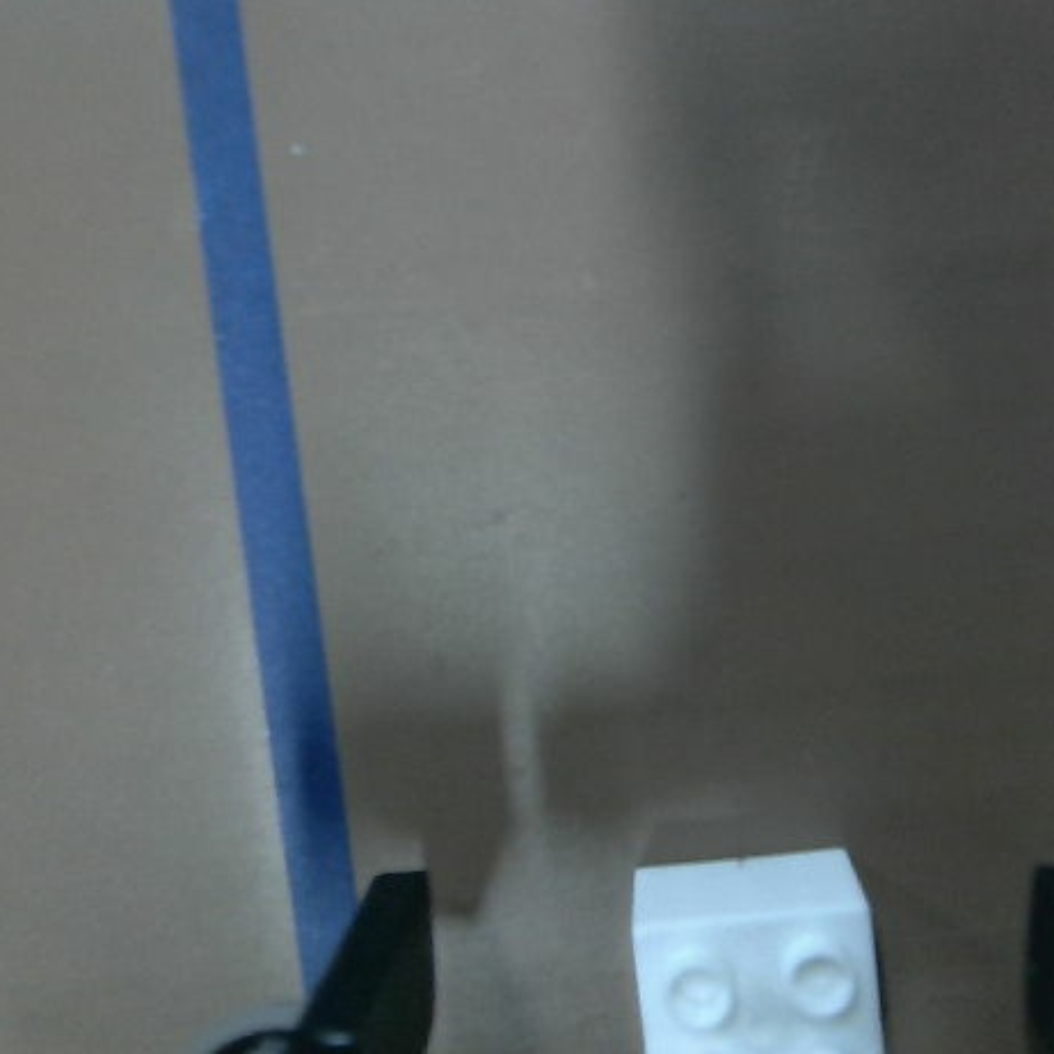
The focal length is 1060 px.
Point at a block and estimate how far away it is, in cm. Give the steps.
Position in the image: (753, 949)
Edges: (636, 970), (875, 949)
Apparent span = √((875 − 636)² + (970 − 949)²) = 240 px
Actual span ≈ 3.3 cm
Distance from the camera = focal length × actual span / apparent span = 1060 × 3.3 / 240 = 14.6 cm
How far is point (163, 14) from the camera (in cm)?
16.2
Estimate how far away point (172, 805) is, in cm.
17.2
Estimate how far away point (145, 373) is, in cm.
16.8
